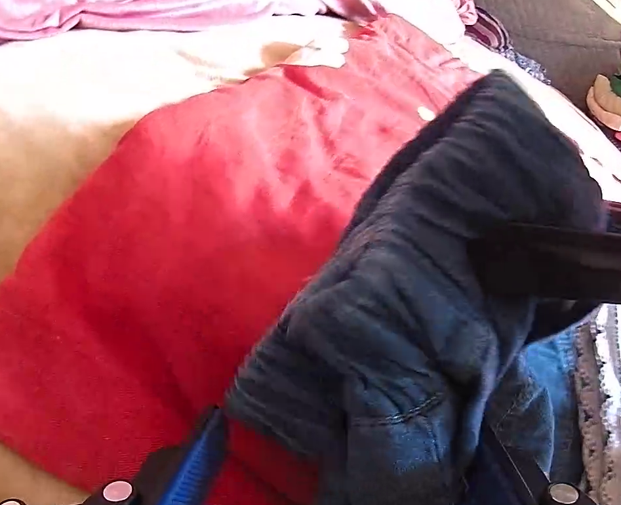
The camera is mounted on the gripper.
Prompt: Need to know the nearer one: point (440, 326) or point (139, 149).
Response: point (440, 326)

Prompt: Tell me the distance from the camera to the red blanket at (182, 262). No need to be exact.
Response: 144 millimetres

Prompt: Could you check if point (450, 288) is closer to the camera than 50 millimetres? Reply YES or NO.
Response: NO

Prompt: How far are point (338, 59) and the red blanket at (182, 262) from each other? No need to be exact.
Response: 261 millimetres

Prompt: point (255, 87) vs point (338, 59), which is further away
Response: point (338, 59)

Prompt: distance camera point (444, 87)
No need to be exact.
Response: 487 millimetres

